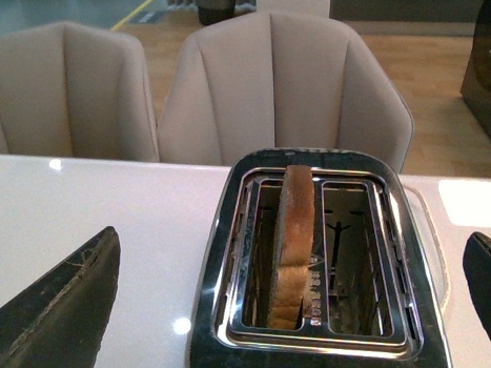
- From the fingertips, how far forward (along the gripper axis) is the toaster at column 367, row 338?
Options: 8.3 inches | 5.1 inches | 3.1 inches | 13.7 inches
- 3.1 inches
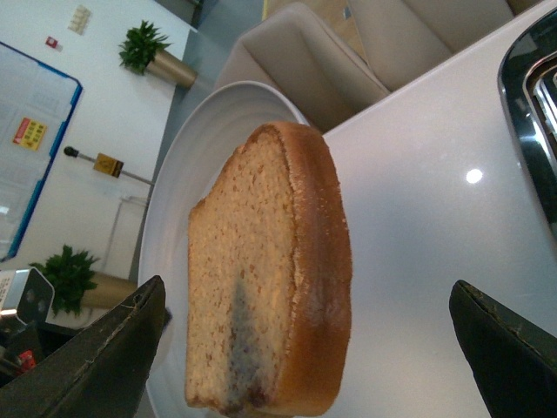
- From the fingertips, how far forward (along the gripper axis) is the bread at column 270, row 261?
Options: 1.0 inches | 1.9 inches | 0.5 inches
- 0.5 inches
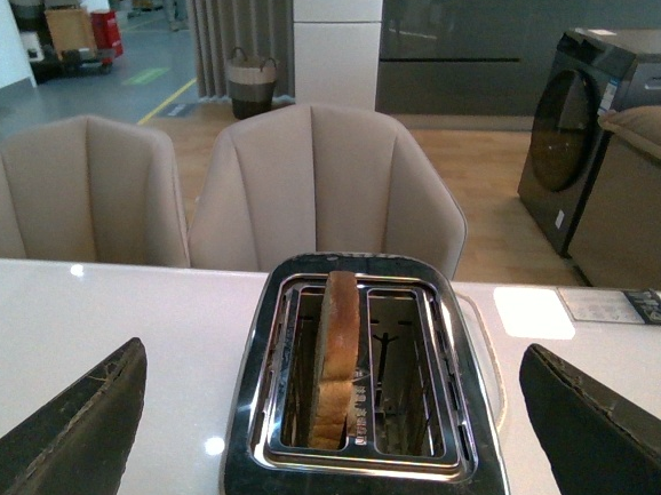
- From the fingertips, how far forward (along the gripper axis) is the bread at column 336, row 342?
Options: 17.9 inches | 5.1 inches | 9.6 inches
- 5.1 inches
